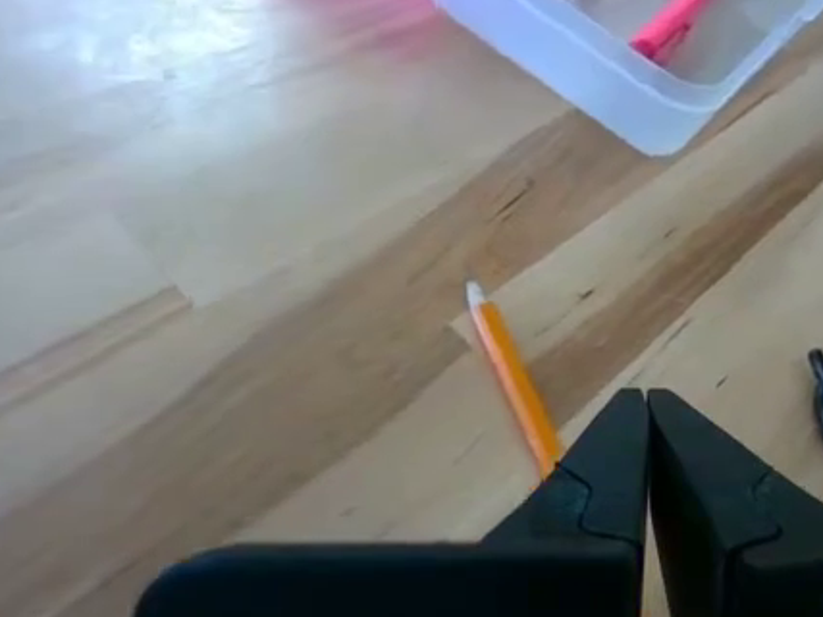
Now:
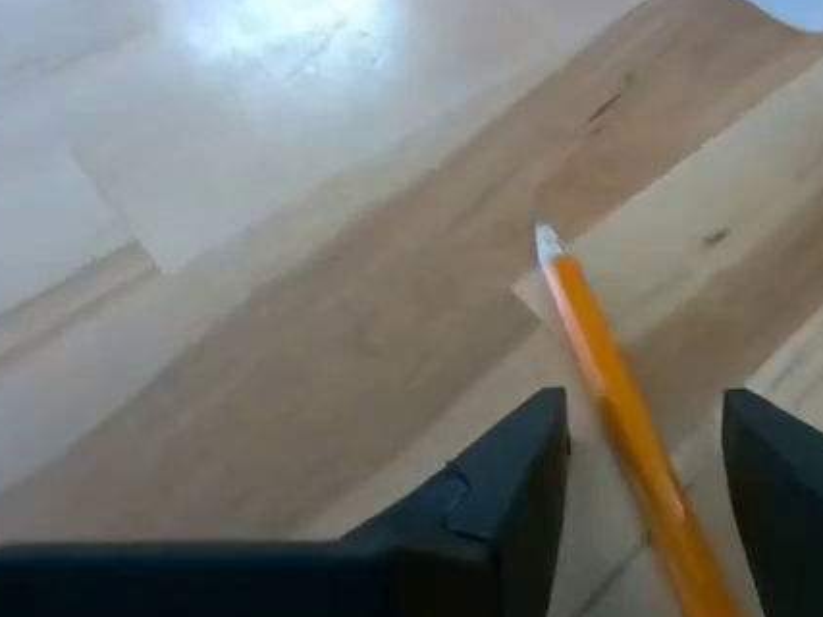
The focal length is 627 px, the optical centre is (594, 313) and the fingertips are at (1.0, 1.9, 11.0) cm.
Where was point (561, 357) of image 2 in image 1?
[484, 370]
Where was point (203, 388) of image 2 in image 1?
[232, 390]
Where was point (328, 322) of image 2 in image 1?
[322, 345]
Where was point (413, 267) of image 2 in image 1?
[381, 307]
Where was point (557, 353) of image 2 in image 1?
[481, 367]
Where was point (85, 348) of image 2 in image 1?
[140, 361]
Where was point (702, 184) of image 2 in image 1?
[578, 258]
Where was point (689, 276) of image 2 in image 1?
[568, 319]
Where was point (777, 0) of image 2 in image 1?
[632, 133]
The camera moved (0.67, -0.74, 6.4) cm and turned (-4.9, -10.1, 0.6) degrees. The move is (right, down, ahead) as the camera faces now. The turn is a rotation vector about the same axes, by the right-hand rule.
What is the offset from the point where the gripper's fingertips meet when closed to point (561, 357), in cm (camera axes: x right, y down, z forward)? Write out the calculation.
Match in image 1: (484, 370)
Lens distortion: small
With the camera's turn undone = (484, 370) rotated by (4.9, 10.1, -0.6) degrees = (596, 316)
Disparity in y = 316 - 357 = -41 px
Pixels from centre = 316 - 313 = 3 px
Depth = (focal length · move down - pixels from centre · move ahead) / disparity = (627 · (-0.74) - 3 · 6.4) / (-41) = (-463.98 - 19.2) / (-41) = -483.18 / (-41) = 11.8 cm
Right of the camera = (x - centre x) · depth / focal length = (561 - 594) · 11.8 / 627 = -0.6 cm
Down from the camera = (y - centre y) · depth / focal length = (357 - 313) · 11.8 / 627 = 0.8 cm
Offset = (right, down, depth) - fingertips = (-0.6, 0.8, 11.8) - (1.0, 1.9, 11.0) = (-1.6, -1.1, 0.8) cm
Is that point where the fingertips would close? maybe
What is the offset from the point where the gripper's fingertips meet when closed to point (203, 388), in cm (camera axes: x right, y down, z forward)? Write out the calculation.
Match in image 1: (232, 390)
Lens distortion: small
With the camera's turn undone = (232, 390) rotated by (4.9, 10.1, -0.6) degrees = (369, 335)
Disparity in x = 369 - 203 = 166 px
Pixels from centre = 369 - 594 = -225 px
Depth = (focal length · move right - pixels from centre · move ahead) / disparity = (627 · 0.67 - (-225) · 6.4) / 166 = (420.09 - (-1440)) / 166 = 1860.09 / 166 = 11.2 cm
Right of the camera = (x - centre x) · depth / focal length = (203 - 594) · 11.2 / 627 = -7.0 cm
Down from the camera = (y - centre y) · depth / focal length = (388 - 313) · 11.2 / 627 = 1.3 cm
Offset = (right, down, depth) - fingertips = (-7.0, 1.3, 11.2) - (1.0, 1.9, 11.0) = (-8.0, -0.6, 0.2) cm
Is that point where the fingertips would close? no
